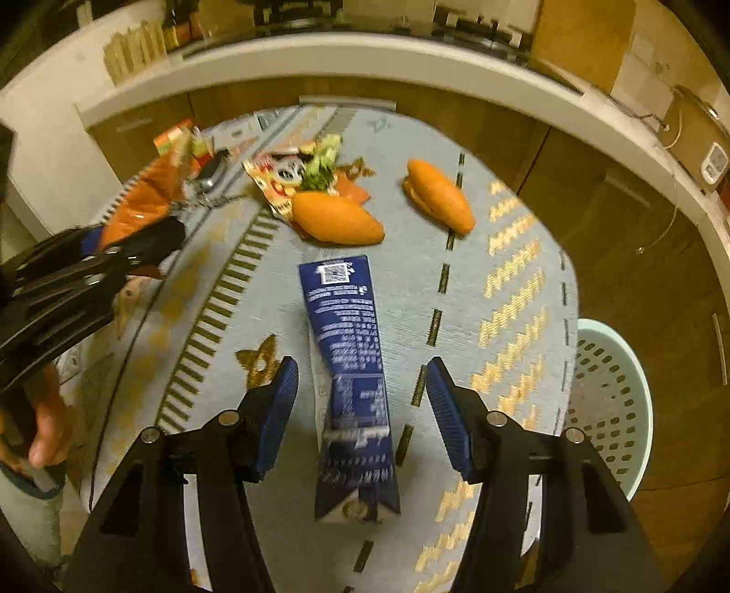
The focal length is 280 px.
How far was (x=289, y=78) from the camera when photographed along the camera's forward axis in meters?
0.30

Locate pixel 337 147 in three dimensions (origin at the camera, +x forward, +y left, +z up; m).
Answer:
(0.252, 0.026, 0.150)

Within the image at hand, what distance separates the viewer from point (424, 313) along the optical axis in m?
0.19

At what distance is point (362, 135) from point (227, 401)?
30.7 cm

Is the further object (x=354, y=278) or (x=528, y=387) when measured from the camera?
(x=528, y=387)

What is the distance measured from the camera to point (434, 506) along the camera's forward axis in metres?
0.13

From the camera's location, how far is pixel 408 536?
0.12 metres

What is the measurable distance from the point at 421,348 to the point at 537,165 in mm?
379

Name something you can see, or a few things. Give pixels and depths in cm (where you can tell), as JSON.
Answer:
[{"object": "patterned cloth-covered table", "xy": [511, 291], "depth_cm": 20.2}, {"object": "mint basket", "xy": [606, 401]}, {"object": "tall navy paper carton", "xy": [349, 364], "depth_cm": 12.1}, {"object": "pale blue cloth", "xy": [503, 192], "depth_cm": 25.4}]

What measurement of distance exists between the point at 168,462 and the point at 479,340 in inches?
7.41

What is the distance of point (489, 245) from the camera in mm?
221

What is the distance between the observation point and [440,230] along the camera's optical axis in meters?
0.23

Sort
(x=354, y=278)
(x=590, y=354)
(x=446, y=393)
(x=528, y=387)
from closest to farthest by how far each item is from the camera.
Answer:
(x=446, y=393), (x=354, y=278), (x=528, y=387), (x=590, y=354)

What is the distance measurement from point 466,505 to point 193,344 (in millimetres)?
223

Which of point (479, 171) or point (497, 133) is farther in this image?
point (497, 133)

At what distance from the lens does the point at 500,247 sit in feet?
0.72

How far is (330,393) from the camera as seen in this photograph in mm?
117

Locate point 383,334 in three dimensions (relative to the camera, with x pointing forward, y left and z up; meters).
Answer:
(0.187, -0.013, -0.025)
